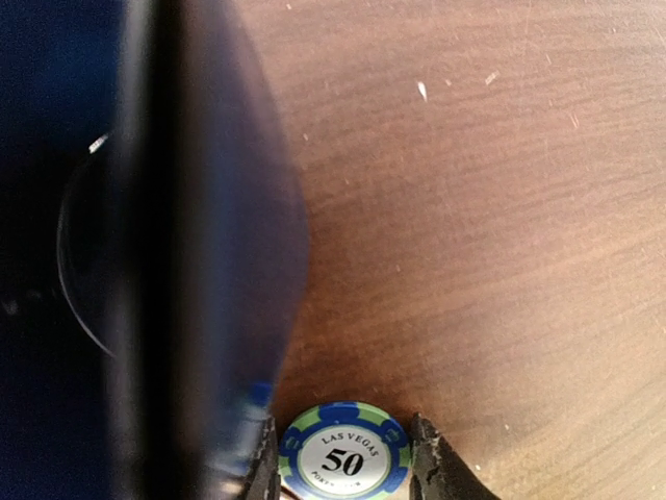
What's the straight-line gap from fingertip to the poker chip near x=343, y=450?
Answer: around 0.6 cm
